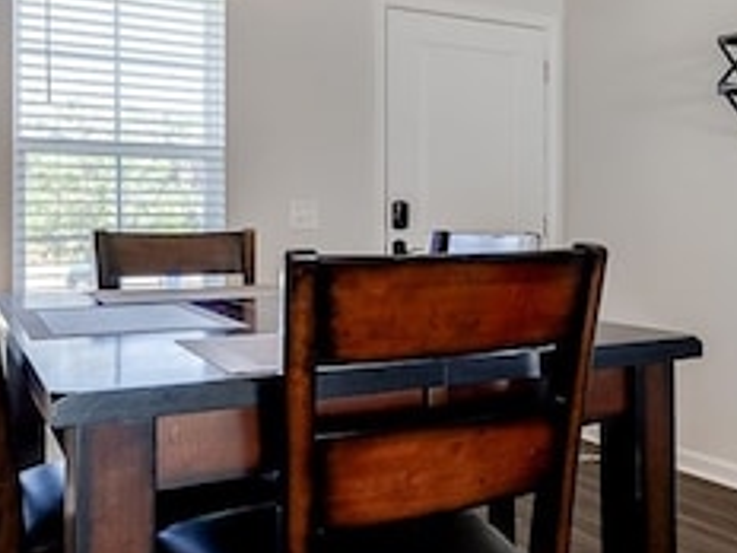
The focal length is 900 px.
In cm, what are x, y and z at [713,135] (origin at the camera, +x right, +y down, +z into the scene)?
(143, -59, 357)

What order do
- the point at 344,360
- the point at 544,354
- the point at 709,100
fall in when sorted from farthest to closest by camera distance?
the point at 709,100
the point at 544,354
the point at 344,360

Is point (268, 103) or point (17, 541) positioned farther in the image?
point (268, 103)

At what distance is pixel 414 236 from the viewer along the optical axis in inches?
163

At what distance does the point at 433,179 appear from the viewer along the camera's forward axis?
4.17m

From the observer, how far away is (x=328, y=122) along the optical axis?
3902 millimetres

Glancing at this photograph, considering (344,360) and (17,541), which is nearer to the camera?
(344,360)

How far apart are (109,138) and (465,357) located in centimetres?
262

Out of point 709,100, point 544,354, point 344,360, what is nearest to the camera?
point 344,360

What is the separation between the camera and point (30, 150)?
3.39 m

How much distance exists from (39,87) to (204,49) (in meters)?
0.64

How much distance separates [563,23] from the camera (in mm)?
4407

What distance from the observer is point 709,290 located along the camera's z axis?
11.9 ft

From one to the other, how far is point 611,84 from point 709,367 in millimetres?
1390

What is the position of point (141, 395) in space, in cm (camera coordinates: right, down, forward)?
(-25, 13, 106)

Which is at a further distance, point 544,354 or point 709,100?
point 709,100

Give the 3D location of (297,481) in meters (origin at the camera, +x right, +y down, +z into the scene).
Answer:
(-0.08, 0.23, 1.05)

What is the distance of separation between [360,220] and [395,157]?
34 centimetres

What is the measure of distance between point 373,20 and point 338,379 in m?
3.08

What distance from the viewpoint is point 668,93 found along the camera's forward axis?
378 cm

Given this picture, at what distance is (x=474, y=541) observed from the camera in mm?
1357

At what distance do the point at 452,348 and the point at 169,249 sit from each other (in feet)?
5.84

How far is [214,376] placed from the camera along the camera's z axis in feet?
3.68
